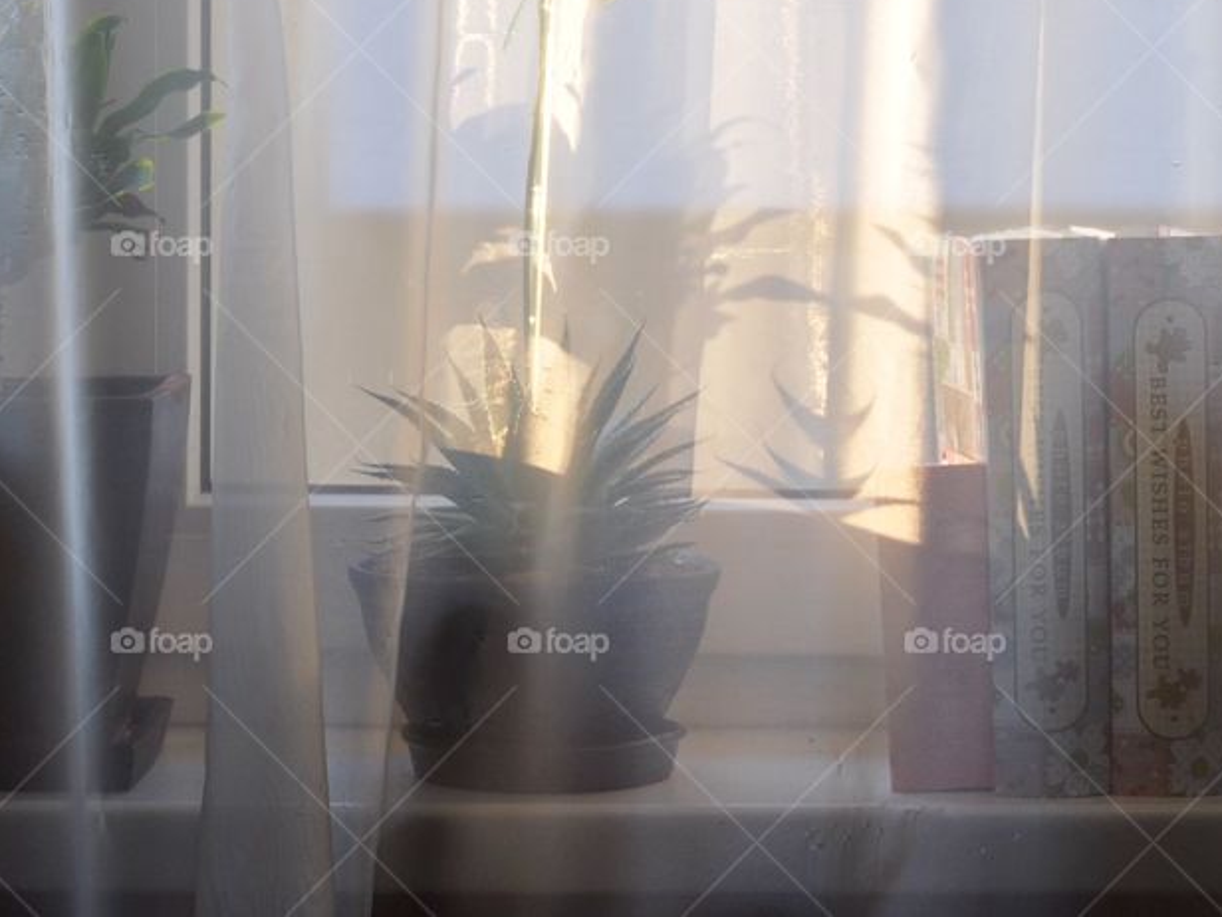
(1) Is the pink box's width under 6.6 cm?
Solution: Yes.
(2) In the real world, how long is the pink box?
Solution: Approximately 13.0 cm.
